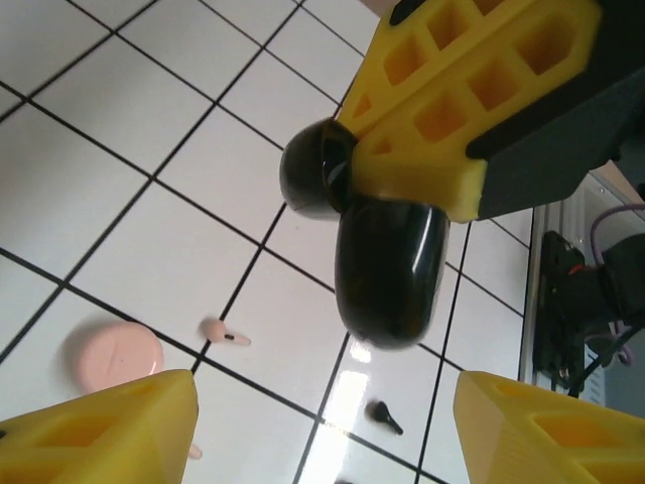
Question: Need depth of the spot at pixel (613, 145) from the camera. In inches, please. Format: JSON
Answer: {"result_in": 3.8}

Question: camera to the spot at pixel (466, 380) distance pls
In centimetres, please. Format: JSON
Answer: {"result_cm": 8.7}

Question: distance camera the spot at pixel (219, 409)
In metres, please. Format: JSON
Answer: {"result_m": 0.270}

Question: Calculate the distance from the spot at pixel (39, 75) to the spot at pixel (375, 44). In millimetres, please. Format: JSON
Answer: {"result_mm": 305}

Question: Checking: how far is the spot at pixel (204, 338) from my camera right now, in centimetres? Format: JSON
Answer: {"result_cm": 28.3}

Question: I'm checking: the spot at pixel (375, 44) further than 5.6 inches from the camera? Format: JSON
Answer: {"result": false}

